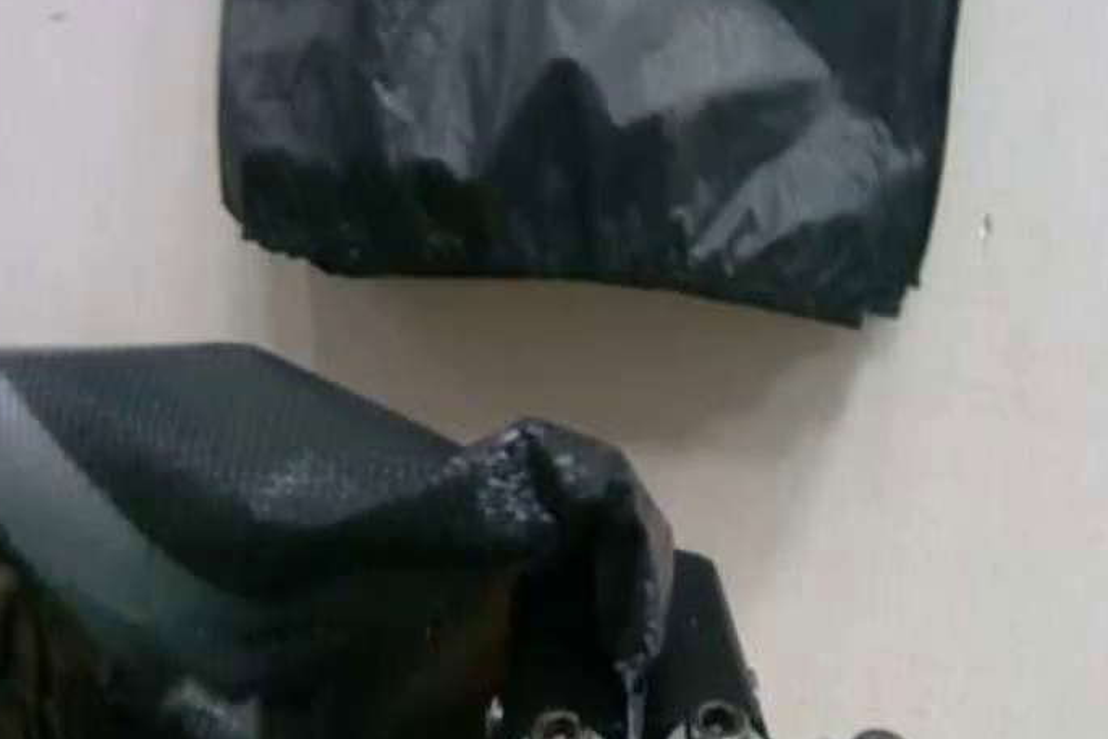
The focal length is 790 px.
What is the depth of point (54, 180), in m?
0.452
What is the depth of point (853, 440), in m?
0.380
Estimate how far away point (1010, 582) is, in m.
0.372
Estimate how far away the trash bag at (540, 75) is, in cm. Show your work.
True size ≈ 30.3 cm
Edges: (222, 54), (947, 103)
Size in the image = √((947 − 222)² + (103 − 54)²) = 727 px
Distance = focal length × true size / size in the image = 790 × 30.3 / 727 = 32.9 cm
